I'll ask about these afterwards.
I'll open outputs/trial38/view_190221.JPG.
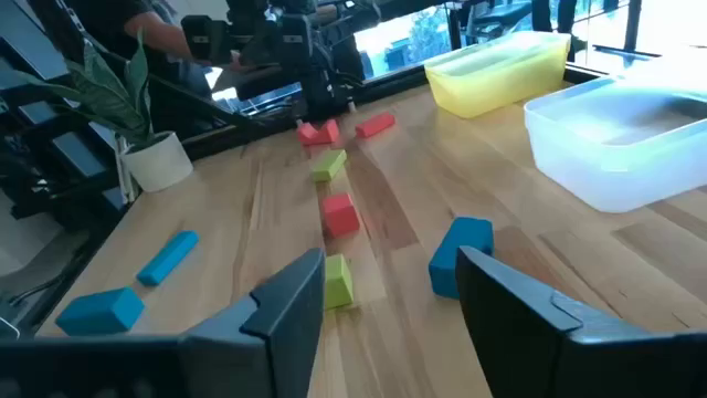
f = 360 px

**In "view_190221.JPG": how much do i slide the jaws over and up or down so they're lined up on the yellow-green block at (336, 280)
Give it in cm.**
Left: 2.9 cm, down: 10.0 cm

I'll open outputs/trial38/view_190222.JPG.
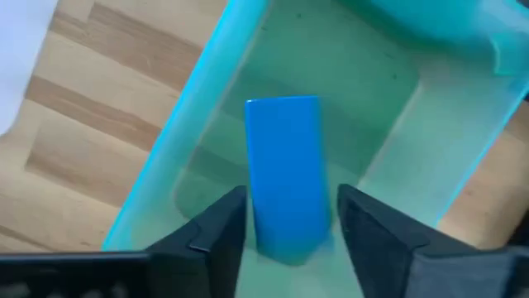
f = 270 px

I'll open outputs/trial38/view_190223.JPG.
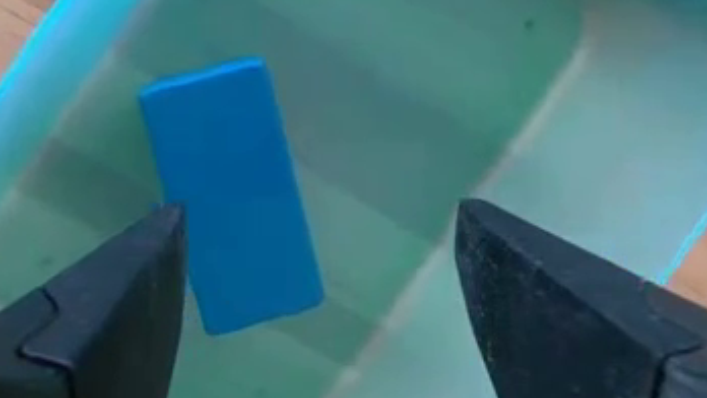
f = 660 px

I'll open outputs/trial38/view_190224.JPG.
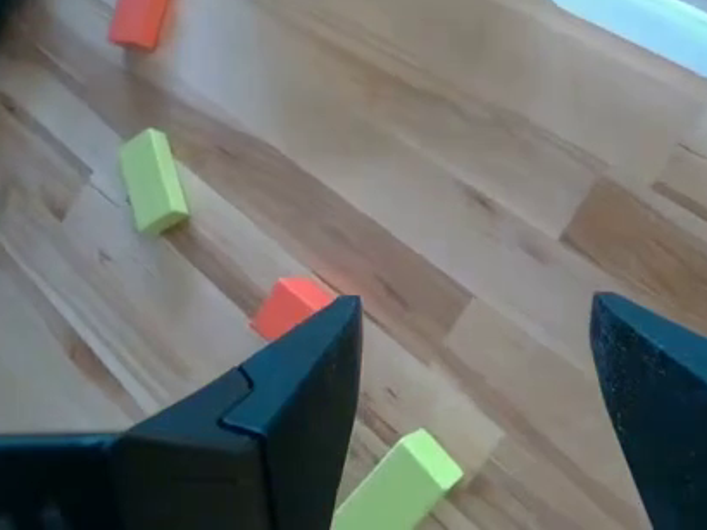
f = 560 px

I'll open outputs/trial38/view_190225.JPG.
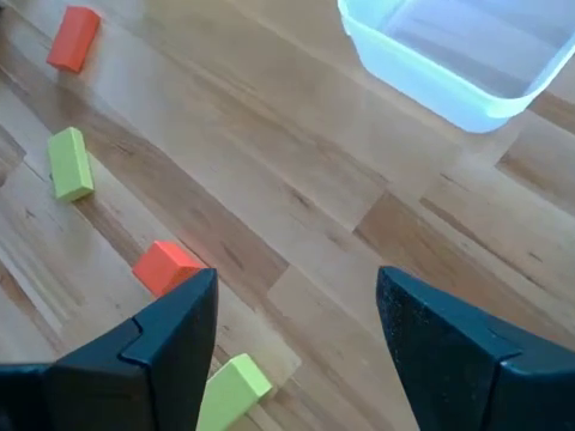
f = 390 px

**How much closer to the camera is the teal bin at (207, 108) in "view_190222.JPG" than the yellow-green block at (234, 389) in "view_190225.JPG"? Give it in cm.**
7.4 cm

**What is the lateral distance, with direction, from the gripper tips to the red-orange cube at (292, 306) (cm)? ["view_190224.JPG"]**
Left: 7.9 cm

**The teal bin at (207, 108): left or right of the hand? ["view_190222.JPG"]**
Left

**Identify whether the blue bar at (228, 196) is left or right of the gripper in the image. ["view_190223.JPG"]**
Left

